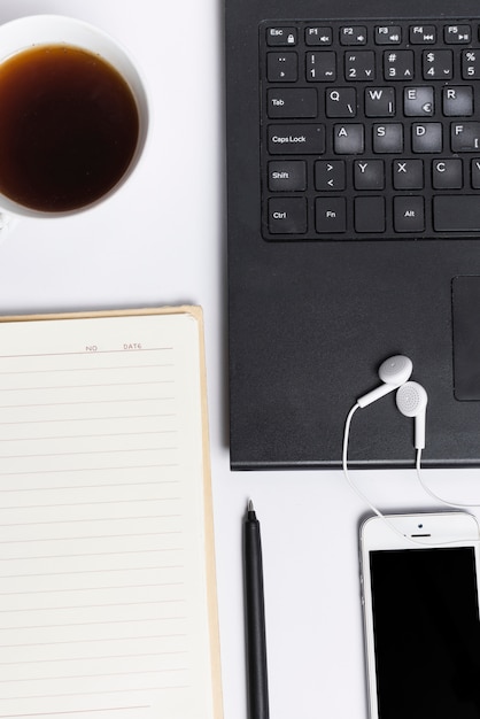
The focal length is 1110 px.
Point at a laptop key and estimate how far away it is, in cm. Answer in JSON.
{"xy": [292, 102], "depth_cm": 54.9}
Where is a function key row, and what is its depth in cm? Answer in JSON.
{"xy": [377, 35], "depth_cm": 54.9}
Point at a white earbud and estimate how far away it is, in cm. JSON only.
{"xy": [413, 408], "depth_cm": 54.7}
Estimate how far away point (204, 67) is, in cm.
58.0
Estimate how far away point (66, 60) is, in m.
0.529
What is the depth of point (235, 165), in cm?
55.6
